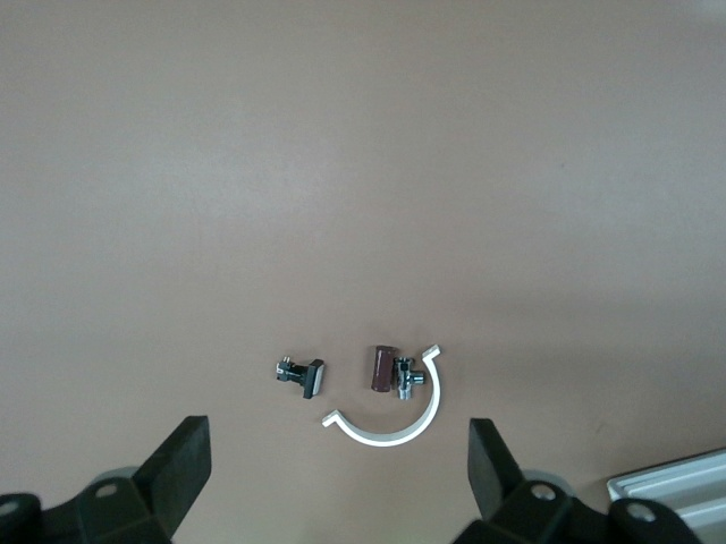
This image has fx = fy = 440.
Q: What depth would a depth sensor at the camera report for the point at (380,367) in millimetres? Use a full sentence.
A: By my estimate, the point at (380,367) is 621 mm from the camera.
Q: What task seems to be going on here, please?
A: Possibly picking up small parts; the gripper is empty, so it's unclear
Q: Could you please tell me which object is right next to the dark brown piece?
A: A small black and silver fitting
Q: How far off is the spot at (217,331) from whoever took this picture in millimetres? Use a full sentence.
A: Seen from the camera, the spot at (217,331) lies at a depth of 639 mm.
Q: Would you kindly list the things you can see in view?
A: White curved piece, dark brown piece, two small black and silver fittings, black gripper fingers, part of a pale grooved object
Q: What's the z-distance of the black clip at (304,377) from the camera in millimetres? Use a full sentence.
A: From where the picture was taken, the black clip at (304,377) is about 623 mm away.
